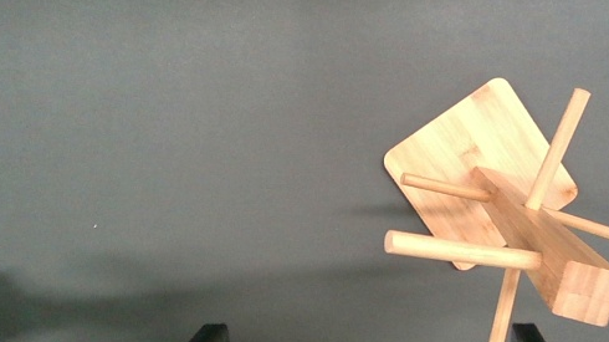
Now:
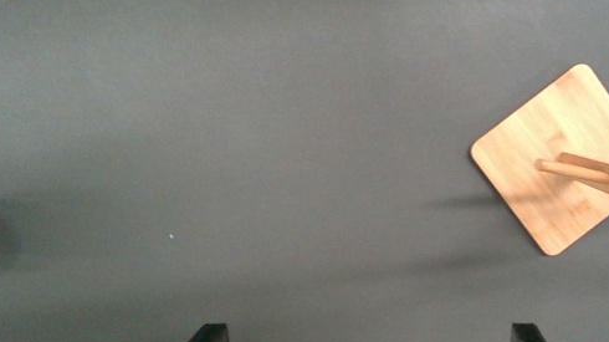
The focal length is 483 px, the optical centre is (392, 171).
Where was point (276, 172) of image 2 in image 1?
[195, 169]
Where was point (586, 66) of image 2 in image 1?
[503, 80]
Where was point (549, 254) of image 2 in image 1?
[461, 269]
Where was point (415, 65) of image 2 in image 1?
[333, 71]
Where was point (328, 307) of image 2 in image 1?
[241, 305]
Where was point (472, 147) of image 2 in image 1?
[385, 156]
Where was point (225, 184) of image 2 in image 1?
[147, 179]
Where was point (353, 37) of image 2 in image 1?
[273, 42]
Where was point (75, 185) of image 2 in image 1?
[8, 171]
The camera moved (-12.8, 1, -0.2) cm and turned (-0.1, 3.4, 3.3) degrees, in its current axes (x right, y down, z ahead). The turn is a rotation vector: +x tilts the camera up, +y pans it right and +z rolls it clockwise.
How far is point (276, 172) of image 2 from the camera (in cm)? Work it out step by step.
In image 1: (195, 169)
Lens distortion: small
Without the rotation = (195, 169) rotated by (0.1, -3.4, -3.3) degrees = (161, 181)
Shift in x = 161 - 276 = -115 px
Pixels from centre = 161 - 392 = -231 px
Depth = (focal length × move right - pixels from centre × move ahead) / shift = (483 × (-12.8) - (-231) × (-0.2)) / (-115) = (-6182.4 - 46.2) / (-115) = -6228.6 / (-115) = 54.2 cm
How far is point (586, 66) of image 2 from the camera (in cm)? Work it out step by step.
In image 1: (503, 80)
Lens distortion: small
Without the rotation = (503, 80) rotated by (0.1, -3.4, -3.3) degrees = (468, 75)
Shift in x = 468 - 586 = -118 px
Pixels from centre = 468 - 392 = 76 px
Depth = (focal length × move right - pixels from centre × move ahead) / shift = (483 × (-12.8) - 76 × (-0.2)) / (-118) = (-6182.4 - (-15.2)) / (-118) = -6167.2 / (-118) = 52.3 cm
